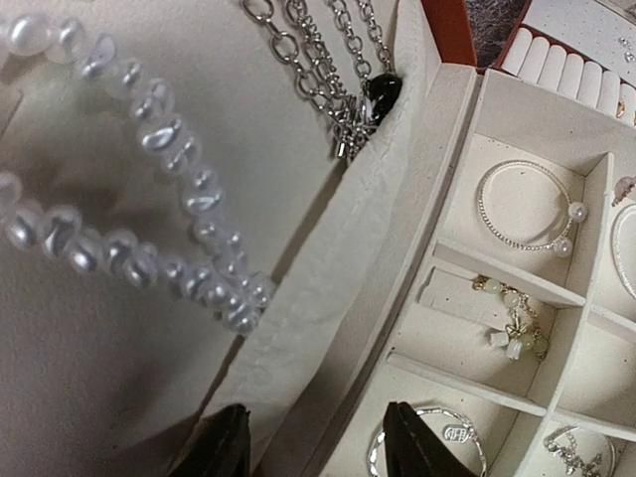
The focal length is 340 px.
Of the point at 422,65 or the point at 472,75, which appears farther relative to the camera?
the point at 472,75

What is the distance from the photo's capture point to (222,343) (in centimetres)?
7.8

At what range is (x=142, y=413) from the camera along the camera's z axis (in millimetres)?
63

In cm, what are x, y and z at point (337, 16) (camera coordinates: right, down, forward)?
(0.7, -5.8, 7.6)

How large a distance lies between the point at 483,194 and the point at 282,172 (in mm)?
140

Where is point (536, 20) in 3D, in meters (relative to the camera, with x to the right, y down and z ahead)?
(0.166, -0.161, 0.175)

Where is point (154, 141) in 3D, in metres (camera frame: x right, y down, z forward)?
(-0.025, -0.016, 0.050)

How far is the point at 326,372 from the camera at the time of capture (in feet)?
0.377

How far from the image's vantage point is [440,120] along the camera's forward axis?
0.130 m

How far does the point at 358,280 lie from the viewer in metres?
0.110

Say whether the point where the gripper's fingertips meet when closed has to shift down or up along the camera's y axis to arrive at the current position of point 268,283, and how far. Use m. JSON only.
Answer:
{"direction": "up", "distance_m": 0.043}

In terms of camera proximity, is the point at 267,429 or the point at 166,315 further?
the point at 267,429

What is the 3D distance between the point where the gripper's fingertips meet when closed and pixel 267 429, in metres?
0.019

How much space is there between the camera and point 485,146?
7.10 inches

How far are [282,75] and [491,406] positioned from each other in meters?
0.175

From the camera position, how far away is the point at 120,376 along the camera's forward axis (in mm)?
57

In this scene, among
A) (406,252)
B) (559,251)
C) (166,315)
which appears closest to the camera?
(166,315)

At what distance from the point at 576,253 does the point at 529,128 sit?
0.073m

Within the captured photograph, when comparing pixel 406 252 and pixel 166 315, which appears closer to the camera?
pixel 166 315

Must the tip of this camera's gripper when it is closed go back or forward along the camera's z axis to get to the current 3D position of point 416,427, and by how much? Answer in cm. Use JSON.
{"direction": "back", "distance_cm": 1.8}

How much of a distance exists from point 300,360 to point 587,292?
0.134m

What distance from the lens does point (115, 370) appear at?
0.055 m

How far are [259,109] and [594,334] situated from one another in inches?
7.88

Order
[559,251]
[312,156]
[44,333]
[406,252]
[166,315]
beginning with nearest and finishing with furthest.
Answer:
[44,333] → [166,315] → [312,156] → [406,252] → [559,251]

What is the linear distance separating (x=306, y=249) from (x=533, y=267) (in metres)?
0.139

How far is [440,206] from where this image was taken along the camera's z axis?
0.416 ft

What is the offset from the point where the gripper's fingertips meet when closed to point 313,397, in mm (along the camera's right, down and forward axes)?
(-1, 2, 21)
